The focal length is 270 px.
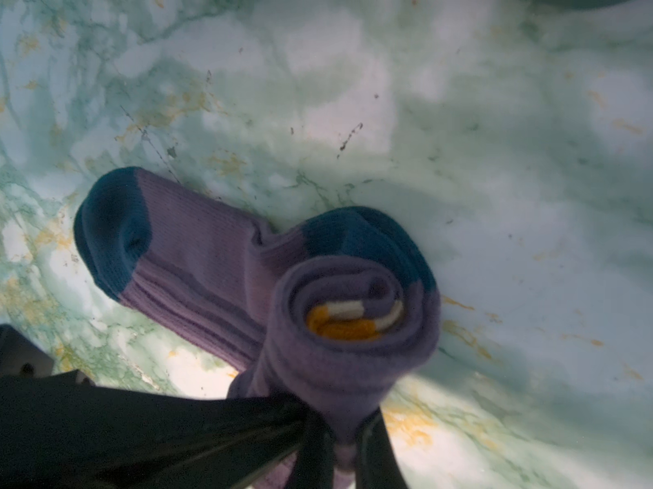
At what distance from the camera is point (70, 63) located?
0.553 feet

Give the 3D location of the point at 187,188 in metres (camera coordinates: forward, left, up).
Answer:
(0.145, 0.072, 0.028)

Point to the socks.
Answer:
(348, 338)

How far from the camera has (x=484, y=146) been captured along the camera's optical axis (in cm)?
8.3

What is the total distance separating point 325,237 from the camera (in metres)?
0.105

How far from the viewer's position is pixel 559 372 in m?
0.086

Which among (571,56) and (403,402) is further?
(403,402)

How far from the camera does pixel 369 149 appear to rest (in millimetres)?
99

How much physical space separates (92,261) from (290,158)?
0.462 feet

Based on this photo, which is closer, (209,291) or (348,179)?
(348,179)

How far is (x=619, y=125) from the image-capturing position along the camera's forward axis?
69 millimetres

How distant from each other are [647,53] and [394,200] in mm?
72

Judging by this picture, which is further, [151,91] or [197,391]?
[197,391]

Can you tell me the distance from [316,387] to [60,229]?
0.805 feet

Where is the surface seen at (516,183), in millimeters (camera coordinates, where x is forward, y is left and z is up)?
(82, -59, 18)

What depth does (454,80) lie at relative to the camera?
84 millimetres

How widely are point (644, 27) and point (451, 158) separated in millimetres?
51

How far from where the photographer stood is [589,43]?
68 mm
